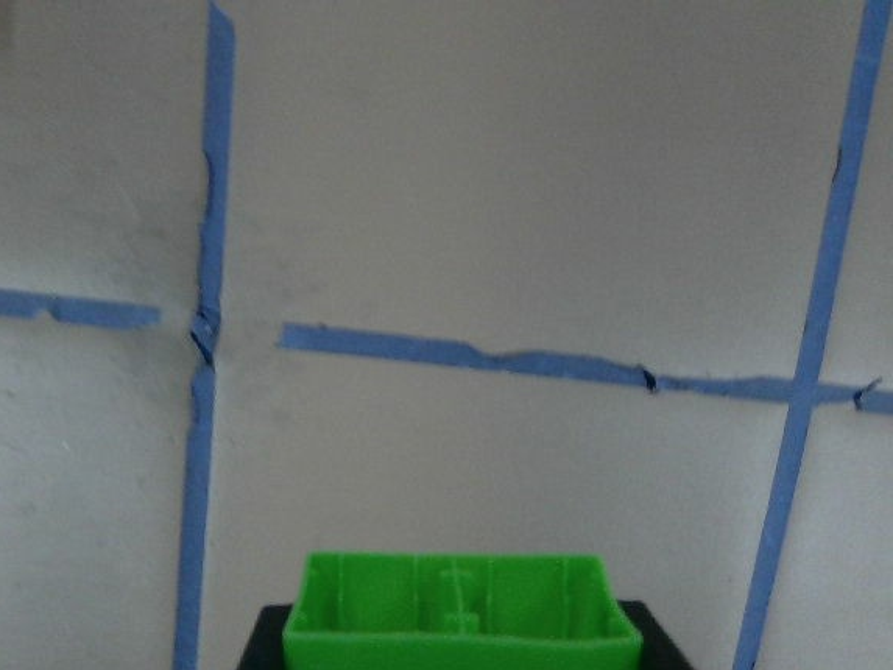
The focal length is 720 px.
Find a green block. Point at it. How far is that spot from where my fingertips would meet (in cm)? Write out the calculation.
Where the fingertips would meet: at (452, 640), depth ≈ 16.0 cm
Green block: at (413, 650), depth ≈ 12.9 cm
Forward = object depth - fingertip depth = 12.9 - 16.0 = -3.1 cm
Right of the fingertips ≈ -0.9 cm
Down from the fingertips ≈ -1.0 cm
Straight-line distance = sqrt(forward^2 + right^2 + down^2) = sqrt((-3.1)^2 + (-0.9)^2 + (-1.0)^2) = 3.4 cm
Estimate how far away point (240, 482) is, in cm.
29.0
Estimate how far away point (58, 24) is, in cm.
25.6
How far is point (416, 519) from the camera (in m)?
0.296
